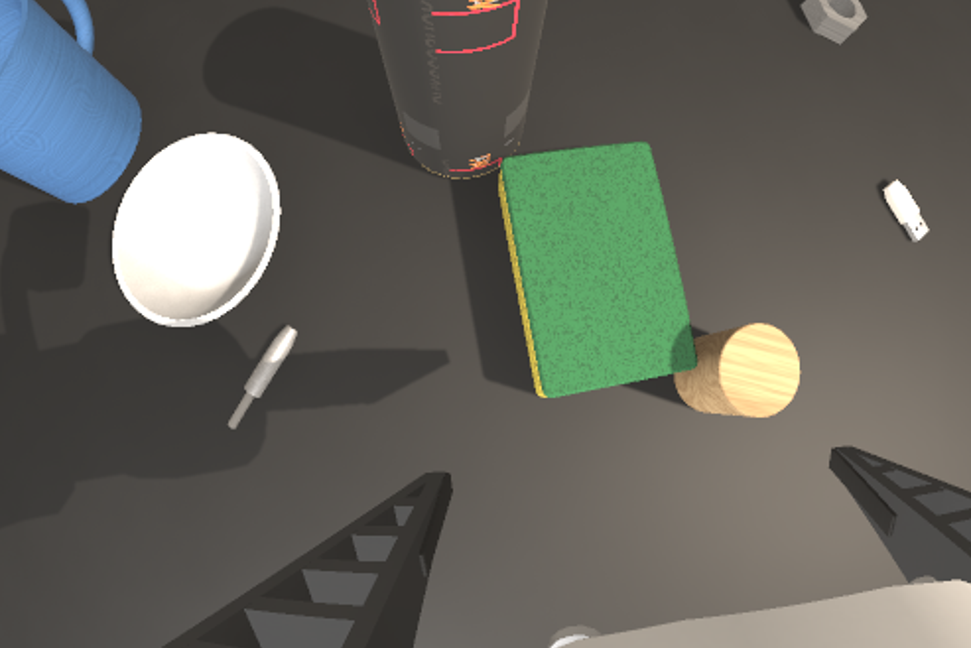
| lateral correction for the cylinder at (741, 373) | right |
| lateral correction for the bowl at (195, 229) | left |
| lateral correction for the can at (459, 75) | left |
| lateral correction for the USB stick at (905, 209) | right |
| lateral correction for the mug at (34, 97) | left |
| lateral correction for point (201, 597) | left |
